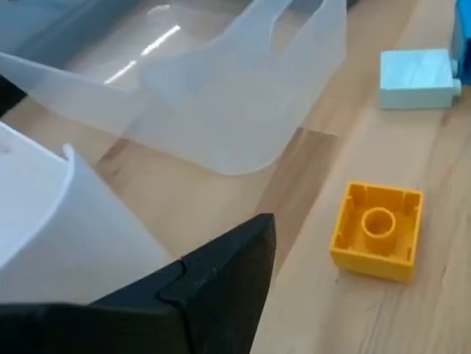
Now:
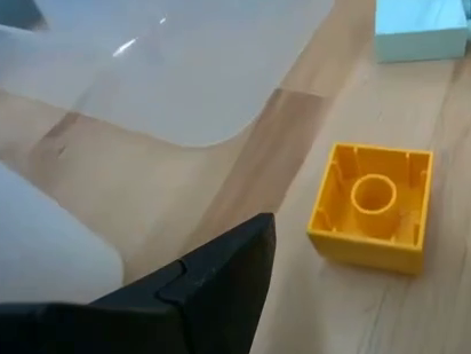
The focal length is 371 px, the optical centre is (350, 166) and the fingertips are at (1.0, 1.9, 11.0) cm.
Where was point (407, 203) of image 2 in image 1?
[403, 230]
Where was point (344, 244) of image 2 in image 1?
[356, 260]
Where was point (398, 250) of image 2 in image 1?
[395, 265]
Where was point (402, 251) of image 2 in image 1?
[399, 266]
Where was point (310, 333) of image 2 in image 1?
[328, 326]
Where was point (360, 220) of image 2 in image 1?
[368, 242]
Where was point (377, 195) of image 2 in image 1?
[381, 223]
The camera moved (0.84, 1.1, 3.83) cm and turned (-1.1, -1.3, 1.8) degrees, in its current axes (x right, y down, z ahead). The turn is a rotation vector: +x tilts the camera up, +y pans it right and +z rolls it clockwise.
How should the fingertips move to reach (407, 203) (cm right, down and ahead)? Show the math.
Same point in image 1: (403, 230)
Lens distortion: small
Without the rotation = (403, 230) rotated by (1.1, 1.3, -1.8) degrees = (413, 221)
Disparity in y = 221 - 203 = 18 px
Pixels from centre = 221 - 166 = 55 px
Depth = (focal length * move down - pixels from centre * move ahead) / disparity = (371 * 1.1 - 55 * 3.83) / 18 = (408.1 - 210.65) / 18 = 197.45 / 18 = 11.0 cm
Right of the camera = (x - centre x) * depth / focal length = (407 - 350) * 11.0 / 371 = 1.7 cm
Down from the camera = (y - centre y) * depth / focal length = (203 - 166) * 11.0 / 371 = 1.1 cm
From the fingertips = (right, down, depth) - fingertips = (1.7, 1.1, 11.0) - (1.0, 1.9, 11.0) = (0.7, -0.8, 0.0) cm
If I closed now, would that point be between the fingertips? yes
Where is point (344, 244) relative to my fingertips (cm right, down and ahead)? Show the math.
Same point in image 1: (356, 260)
Lens distortion: small
Without the rotation = (356, 260) rotated by (1.1, 1.3, -1.8) degrees = (367, 252)
Disparity in x = 367 - 344 = 23 px
Pixels from centre = 367 - 350 = 17 px
Depth = (focal length * move right - pixels from centre * move ahead) / disparity = (371 * 0.84 - 17 * 3.83) / 23 = (311.64 - 65.11) / 23 = 246.53 / 23 = 10.7 cm
Right of the camera = (x - centre x) * depth / focal length = (344 - 350) * 10.7 / 371 = -0.2 cm
Down from the camera = (y - centre y) * depth / focal length = (244 - 166) * 10.7 / 371 = 2.2 cm
From the fingertips = (right, down, depth) - fingertips = (-0.2, 2.2, 10.7) - (1.0, 1.9, 11.0) = (-1.2, 0.3, -0.3) cm
If I closed now, would that point be between the fingertips? yes
